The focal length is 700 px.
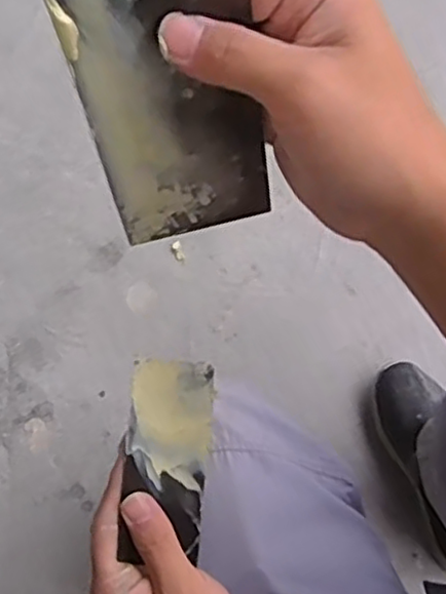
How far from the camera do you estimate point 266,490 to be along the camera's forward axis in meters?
0.550

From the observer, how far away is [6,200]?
0.896 m

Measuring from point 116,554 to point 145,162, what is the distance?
0.198 m

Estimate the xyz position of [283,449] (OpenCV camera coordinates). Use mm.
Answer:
(51, 133, 592)

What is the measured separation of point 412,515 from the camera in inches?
32.53

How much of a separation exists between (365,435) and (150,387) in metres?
0.541

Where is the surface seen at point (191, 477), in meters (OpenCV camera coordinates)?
(-0.018, 0.106, 0.395)

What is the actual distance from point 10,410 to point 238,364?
0.946 feet

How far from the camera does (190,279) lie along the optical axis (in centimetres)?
90.1

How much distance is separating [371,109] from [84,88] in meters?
0.115

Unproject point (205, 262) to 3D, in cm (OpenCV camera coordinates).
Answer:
(-2.5, -4.1, 91.3)

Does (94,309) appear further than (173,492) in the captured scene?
Yes

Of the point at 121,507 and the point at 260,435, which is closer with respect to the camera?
the point at 121,507

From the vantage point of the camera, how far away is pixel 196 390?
403mm

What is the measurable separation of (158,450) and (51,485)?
492 mm

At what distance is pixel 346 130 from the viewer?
0.276 metres

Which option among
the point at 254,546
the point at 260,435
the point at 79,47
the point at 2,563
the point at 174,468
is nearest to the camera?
the point at 79,47

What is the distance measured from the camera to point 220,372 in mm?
857

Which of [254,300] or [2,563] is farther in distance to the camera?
[254,300]

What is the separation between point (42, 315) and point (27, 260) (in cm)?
7.4

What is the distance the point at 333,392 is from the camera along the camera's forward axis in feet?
2.847

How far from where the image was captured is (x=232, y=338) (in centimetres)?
88.2

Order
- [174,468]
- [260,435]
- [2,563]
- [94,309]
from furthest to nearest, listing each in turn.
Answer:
[94,309]
[2,563]
[260,435]
[174,468]
